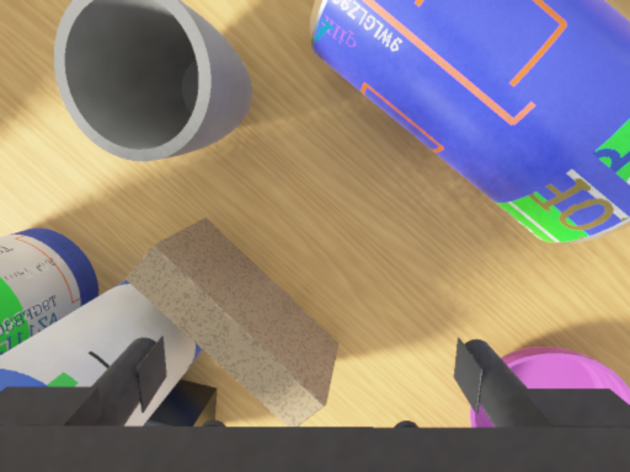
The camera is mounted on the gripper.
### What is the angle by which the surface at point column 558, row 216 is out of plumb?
about 41°

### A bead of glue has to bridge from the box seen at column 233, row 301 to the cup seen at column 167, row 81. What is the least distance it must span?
about 0.038 metres

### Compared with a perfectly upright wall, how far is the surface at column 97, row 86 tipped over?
about 2°

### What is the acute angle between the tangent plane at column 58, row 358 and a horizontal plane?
about 90°

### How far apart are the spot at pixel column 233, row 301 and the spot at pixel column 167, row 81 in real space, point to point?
about 0.106 metres

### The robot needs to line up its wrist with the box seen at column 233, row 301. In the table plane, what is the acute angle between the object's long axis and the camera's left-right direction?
about 43°

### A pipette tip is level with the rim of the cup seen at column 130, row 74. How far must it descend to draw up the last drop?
about 0.063 metres

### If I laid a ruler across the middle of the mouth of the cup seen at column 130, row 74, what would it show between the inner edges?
about 0.047 metres

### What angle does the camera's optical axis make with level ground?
about 71°

